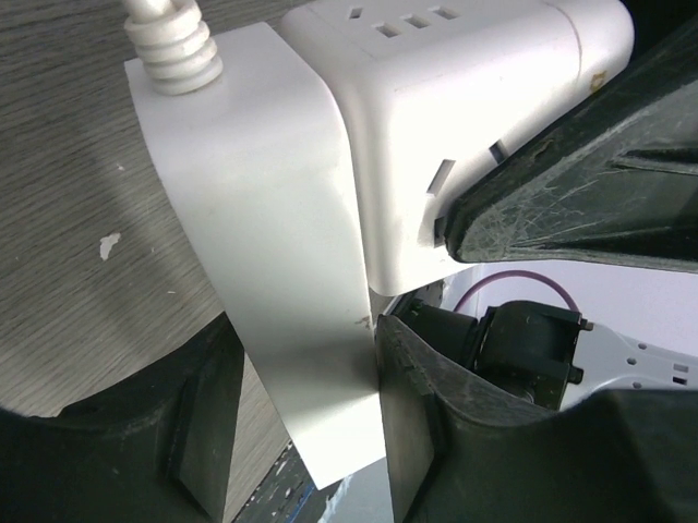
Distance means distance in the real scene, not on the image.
The distance of point (91, 220) from point (259, 410) is about 0.16 m.
In the real scene, point (692, 100) and point (118, 94) are separated by 0.15 m, point to point.
Measured from the camera, point (369, 205) is 0.09 m away.
